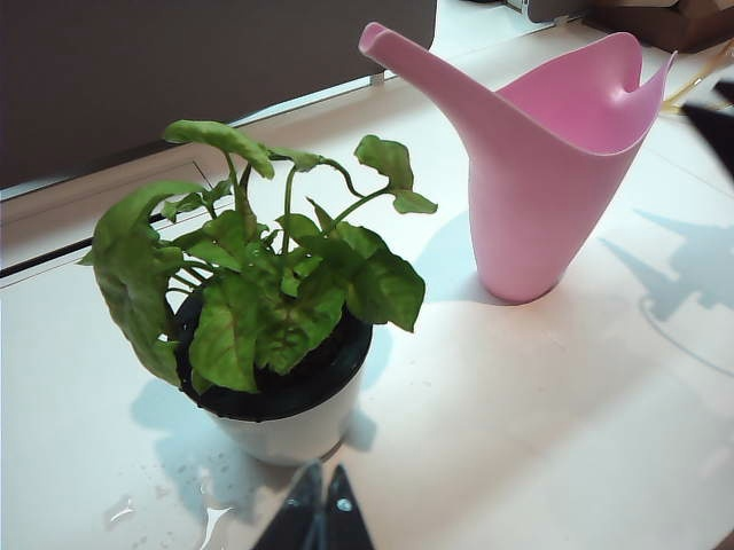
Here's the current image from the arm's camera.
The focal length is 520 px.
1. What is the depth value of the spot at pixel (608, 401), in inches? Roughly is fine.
18 in.
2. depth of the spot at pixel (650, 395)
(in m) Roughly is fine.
About 0.45 m from the camera.
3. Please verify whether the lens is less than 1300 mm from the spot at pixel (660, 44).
Yep
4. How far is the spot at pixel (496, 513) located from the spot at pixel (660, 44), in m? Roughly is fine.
Somewhere around 0.86 m.
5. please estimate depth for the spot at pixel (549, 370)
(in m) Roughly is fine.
It's roughly 0.47 m from the lens.
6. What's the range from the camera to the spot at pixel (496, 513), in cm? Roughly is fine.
It's 39 cm away.
